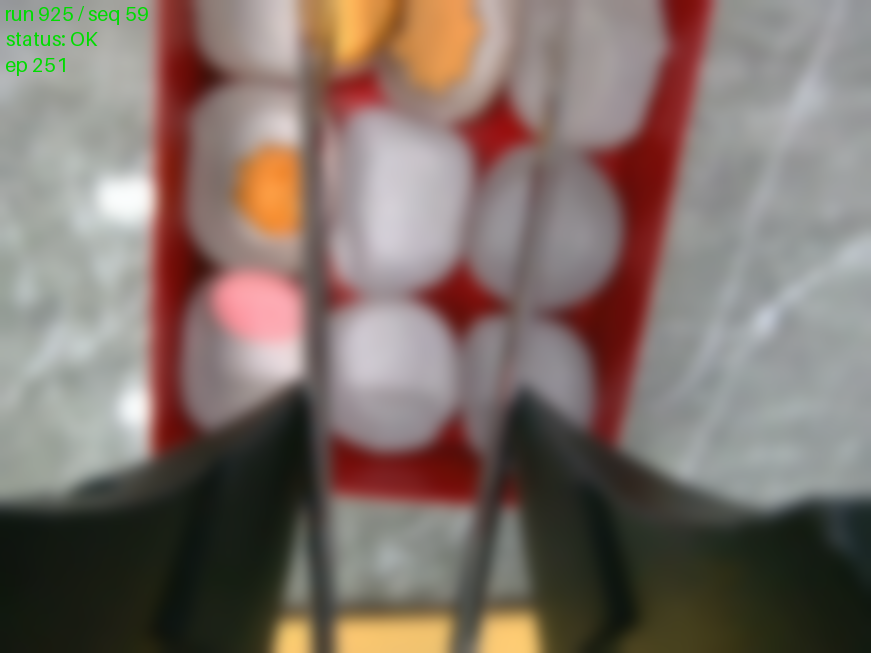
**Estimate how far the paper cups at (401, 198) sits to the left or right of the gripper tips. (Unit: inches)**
0.4 inches left.

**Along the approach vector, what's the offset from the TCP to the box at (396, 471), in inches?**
1.1 inches.

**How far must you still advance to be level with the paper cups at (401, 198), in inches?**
4.5 inches.

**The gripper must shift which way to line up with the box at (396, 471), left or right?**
Left.

